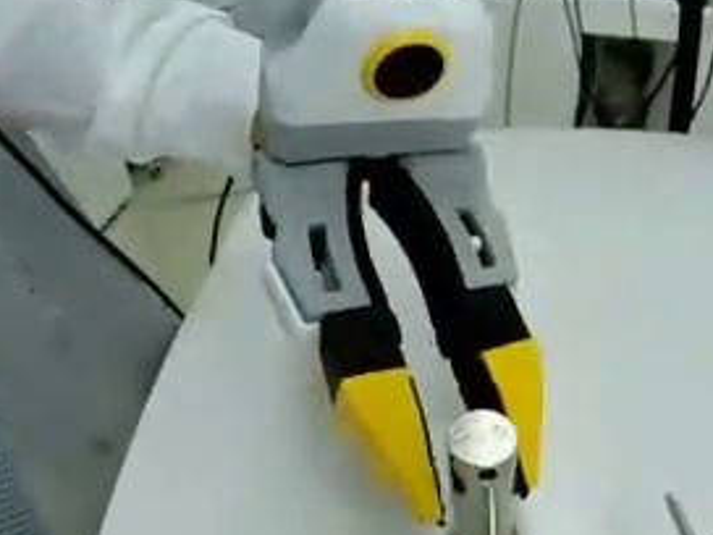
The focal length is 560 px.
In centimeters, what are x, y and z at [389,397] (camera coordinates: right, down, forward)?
(0.9, 3.6, 15.3)

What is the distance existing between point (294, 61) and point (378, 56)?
2.6 centimetres

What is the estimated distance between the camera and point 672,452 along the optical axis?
190 mm

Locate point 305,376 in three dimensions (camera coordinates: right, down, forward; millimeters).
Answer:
(-25, 52, 266)

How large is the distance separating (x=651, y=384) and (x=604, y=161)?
10.60 inches

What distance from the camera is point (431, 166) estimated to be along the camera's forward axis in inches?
7.96

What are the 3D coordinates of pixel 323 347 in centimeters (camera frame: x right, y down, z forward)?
(-1.0, 2.3, 16.4)

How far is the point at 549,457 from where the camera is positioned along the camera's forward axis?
0.200 meters

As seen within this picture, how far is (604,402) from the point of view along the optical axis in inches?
8.63

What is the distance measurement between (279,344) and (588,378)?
158mm

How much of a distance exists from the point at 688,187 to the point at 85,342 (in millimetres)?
434

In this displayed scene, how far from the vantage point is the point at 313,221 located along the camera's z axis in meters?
0.183

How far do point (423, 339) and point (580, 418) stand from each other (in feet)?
0.294

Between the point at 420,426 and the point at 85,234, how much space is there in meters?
0.241

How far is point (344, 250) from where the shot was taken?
0.179m

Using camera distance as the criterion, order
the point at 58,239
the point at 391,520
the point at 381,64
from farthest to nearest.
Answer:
the point at 58,239
the point at 391,520
the point at 381,64

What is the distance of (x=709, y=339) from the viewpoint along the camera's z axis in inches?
9.46

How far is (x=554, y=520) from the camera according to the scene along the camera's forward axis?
176mm

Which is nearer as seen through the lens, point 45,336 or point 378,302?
point 378,302

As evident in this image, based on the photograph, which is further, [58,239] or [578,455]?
[58,239]

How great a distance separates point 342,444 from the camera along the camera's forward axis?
0.226m

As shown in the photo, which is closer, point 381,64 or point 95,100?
point 381,64

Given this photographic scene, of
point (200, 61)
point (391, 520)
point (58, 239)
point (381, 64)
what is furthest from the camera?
point (58, 239)
